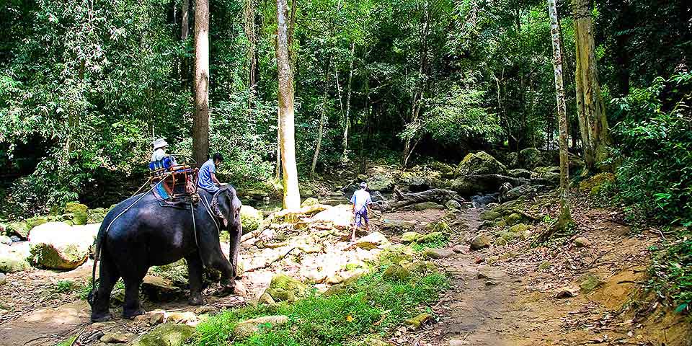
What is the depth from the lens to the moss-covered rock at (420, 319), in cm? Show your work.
Edge pixels: (408, 325), (432, 315)
True size across the view ≈ 35.7 cm
Size in pixels = √((432 - 408)² + (325 - 315)²) = 26 px
Focal length ≈ 430 px
Distance = focal length · true size / size in pixels = 430 · 35.7 / 26 = 590.4 cm
